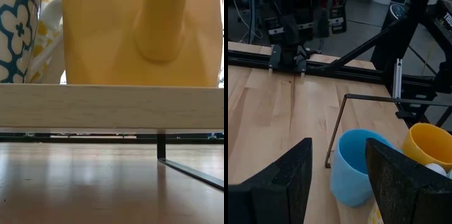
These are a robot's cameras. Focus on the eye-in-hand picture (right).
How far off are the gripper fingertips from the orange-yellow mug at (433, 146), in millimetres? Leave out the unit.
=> 315
